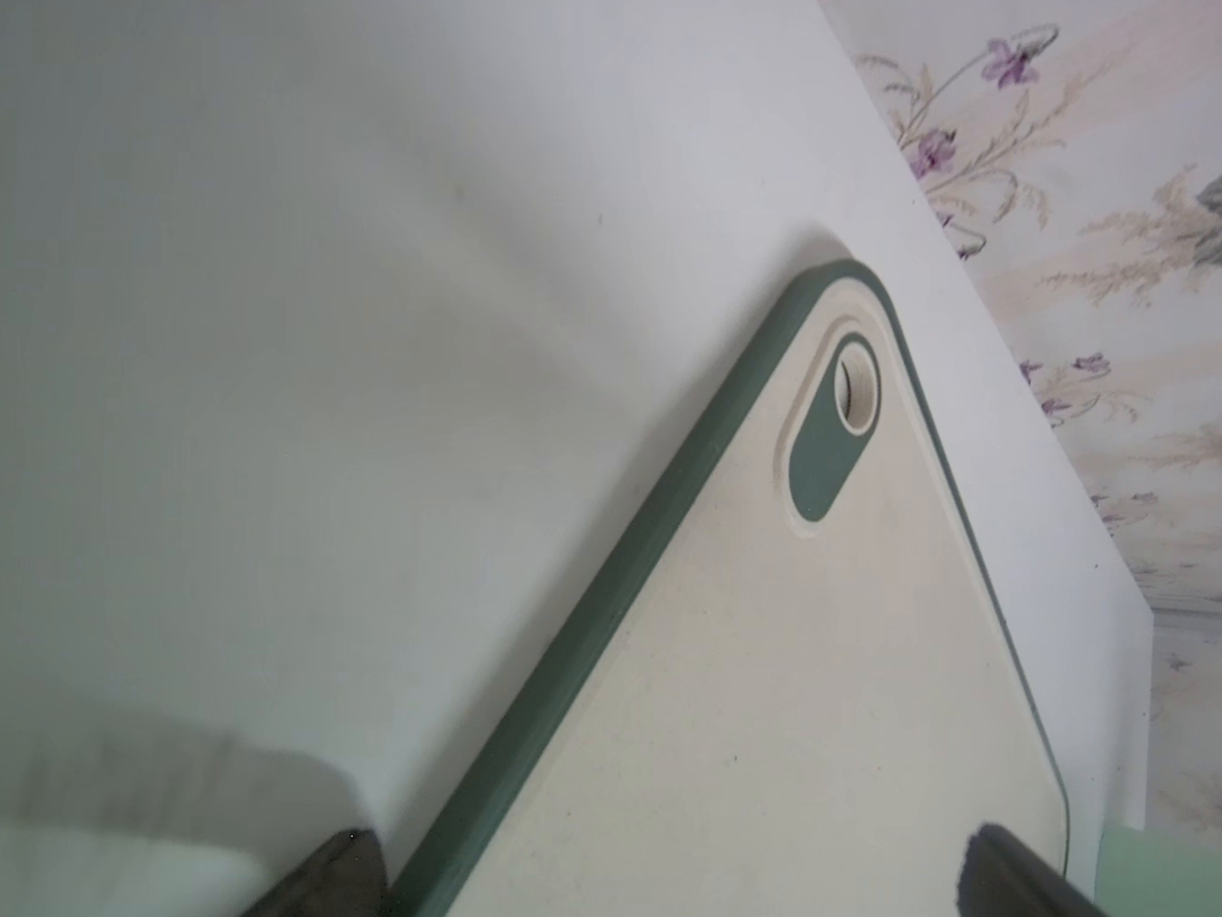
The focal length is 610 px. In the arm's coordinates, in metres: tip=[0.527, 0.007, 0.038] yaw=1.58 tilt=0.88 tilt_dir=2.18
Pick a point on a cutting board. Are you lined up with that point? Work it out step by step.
Cutting board: pixel (678, 879)
Going straight down, the gripper lands at: (559, 788)
Gap right in the image ≈ 0.035 m
Gap up in the image ≈ -0.031 m
Image right, in the arm's axes = (cos(yaw), sin(yaw)) = (cos(1.58), sin(1.58)) = (-0.009, 1.000)
Image up, in the arm's axes = (-sin(yaw), cos(yaw)) = (-1.000, -0.009)
Move = gap right * image right + gap up * image up = 0.035 * (-0.009, 1.000) + (-0.031) * (-1.000, -0.009) = (0.031, 0.035) m
Goal = tip + move = (0.527, 0.007) + (0.031, 0.035) = (0.558, 0.042) m
Length of the move = sqrt(0.031^2 + 0.035^2) = 0.047 m
Lined up (within 0.02 m)? 0.047 >= 0.02, so no
